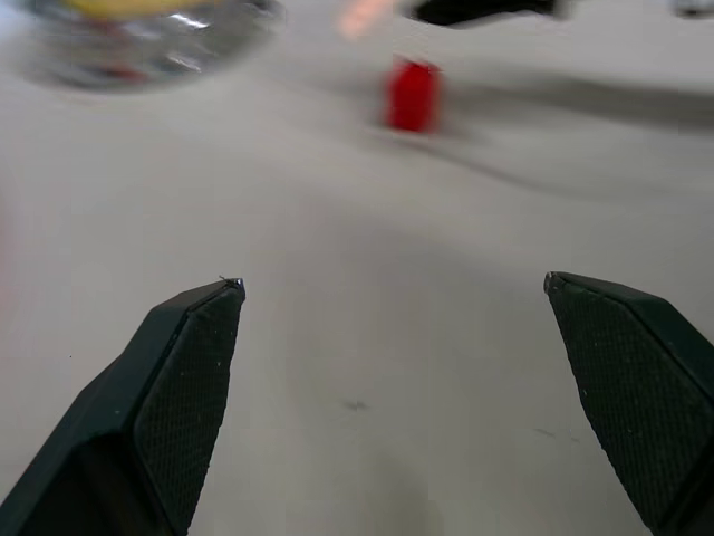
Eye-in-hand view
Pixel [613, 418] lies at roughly 7.7 cm from the camera.
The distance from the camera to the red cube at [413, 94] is 27.8 cm.
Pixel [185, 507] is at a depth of 6.9 cm.
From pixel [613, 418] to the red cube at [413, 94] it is 24.4 cm.
